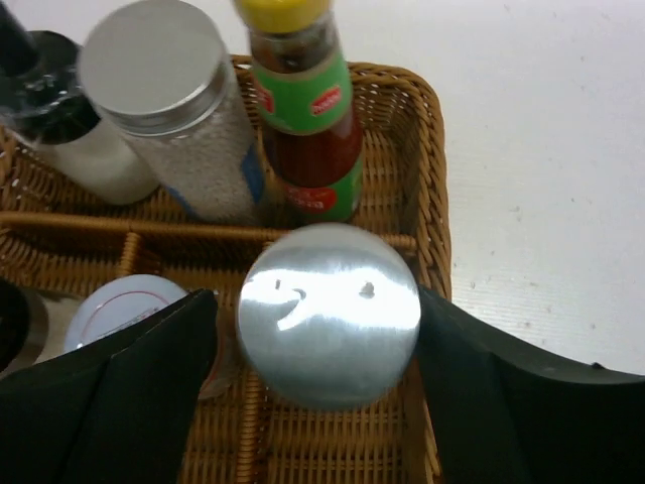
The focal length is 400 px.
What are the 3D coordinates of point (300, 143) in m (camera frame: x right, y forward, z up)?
(-0.010, 0.176, 0.045)

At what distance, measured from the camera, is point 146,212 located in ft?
0.982

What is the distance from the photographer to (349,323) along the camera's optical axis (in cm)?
11.4

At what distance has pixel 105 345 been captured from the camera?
0.301 feet

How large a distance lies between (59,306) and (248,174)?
0.124 metres

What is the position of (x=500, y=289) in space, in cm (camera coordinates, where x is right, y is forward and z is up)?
(12.6, 28.1, -3.2)

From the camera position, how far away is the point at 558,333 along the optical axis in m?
0.272

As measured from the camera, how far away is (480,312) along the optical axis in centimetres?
27.7

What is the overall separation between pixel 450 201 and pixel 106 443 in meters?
0.277

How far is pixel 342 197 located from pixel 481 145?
0.511 feet

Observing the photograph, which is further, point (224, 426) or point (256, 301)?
point (224, 426)

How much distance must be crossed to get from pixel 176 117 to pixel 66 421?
11.9cm

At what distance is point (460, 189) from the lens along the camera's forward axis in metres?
0.307

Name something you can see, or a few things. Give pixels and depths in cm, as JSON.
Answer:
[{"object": "wicker tray", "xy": [431, 192], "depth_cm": 24.0}, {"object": "yellow-capped red bottle", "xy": [307, 131], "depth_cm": 16.8}, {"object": "silver-lidded jar", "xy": [328, 348], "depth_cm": 11.2}]

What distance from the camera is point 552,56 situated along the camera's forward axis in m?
0.348

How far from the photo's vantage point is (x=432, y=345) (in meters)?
0.114

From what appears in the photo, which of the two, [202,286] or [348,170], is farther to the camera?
[202,286]

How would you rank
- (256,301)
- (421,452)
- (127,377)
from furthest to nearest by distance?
(421,452) → (256,301) → (127,377)
